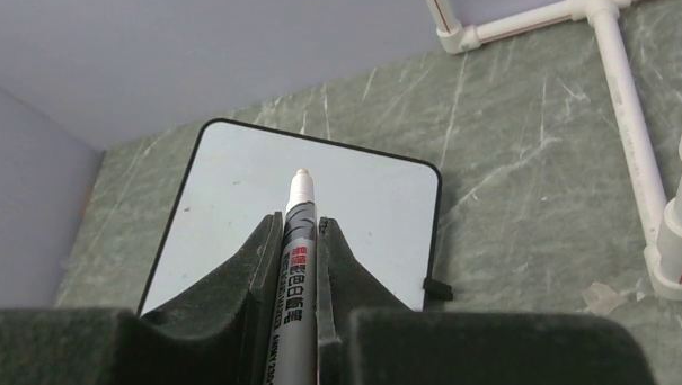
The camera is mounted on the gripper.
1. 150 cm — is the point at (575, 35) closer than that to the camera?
Yes.
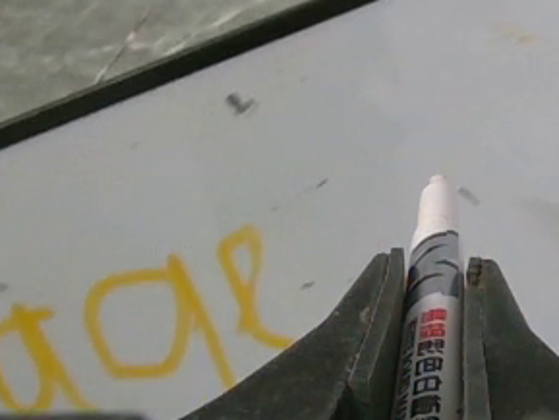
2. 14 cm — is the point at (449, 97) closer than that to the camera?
No.
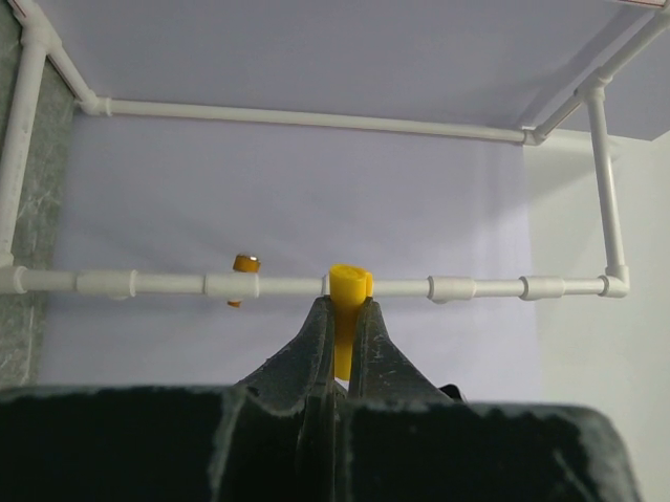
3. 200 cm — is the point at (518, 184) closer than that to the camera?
Yes.
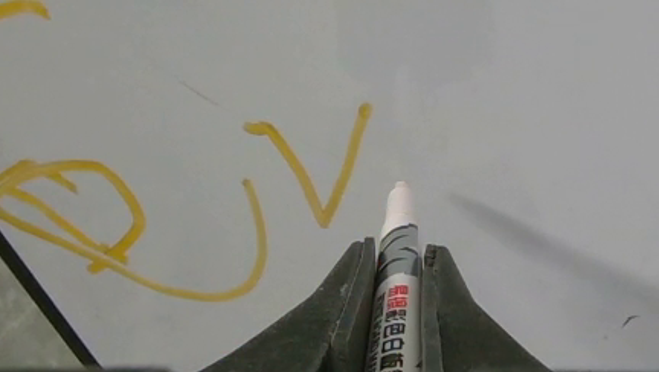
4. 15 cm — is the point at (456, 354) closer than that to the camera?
Yes.
